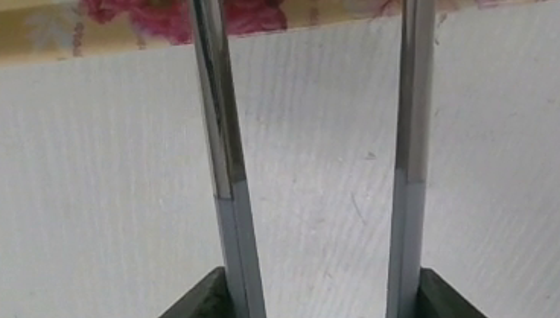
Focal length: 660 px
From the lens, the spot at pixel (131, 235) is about 26.0 cm away.
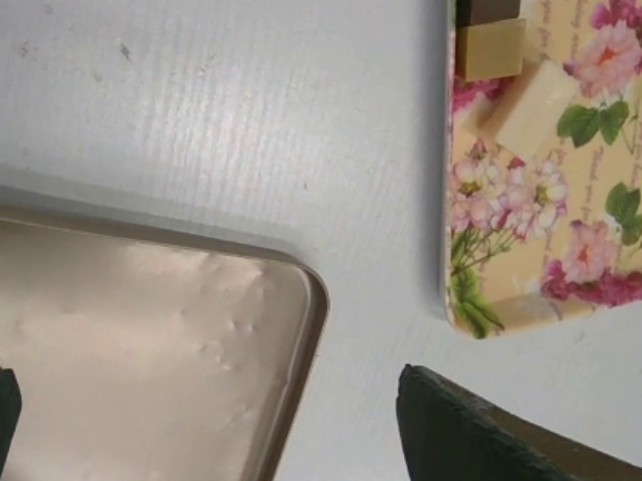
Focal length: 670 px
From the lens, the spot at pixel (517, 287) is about 34.0 cm away.
